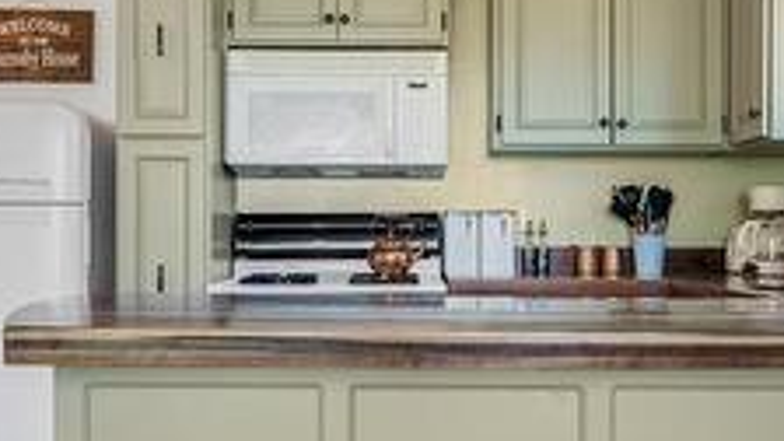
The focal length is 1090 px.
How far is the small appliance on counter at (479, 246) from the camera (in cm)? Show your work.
Edges: (442, 246), (516, 245)
Physical size ≈ 27.4 cm
Apparent size = √((516 − 442)² + (246 − 245)²) = 74 px
Distance = focal length × physical size ÷ apparent size = 1090 × 27.4 ÷ 74 = 403.6 cm
